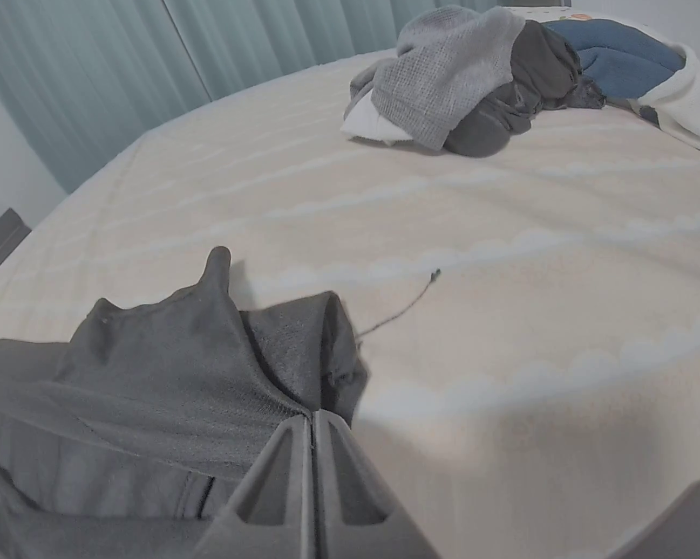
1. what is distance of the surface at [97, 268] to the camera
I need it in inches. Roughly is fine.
Roughly 10 in from the viewpoint.
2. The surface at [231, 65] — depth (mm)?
It's about 1077 mm away.
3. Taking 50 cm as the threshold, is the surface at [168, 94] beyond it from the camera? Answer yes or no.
Yes
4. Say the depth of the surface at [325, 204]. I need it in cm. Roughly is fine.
The camera is 22 cm from the surface at [325, 204].
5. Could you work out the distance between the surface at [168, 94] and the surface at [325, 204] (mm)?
Approximately 1630 mm.
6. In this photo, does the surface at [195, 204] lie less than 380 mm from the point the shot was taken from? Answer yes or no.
Yes
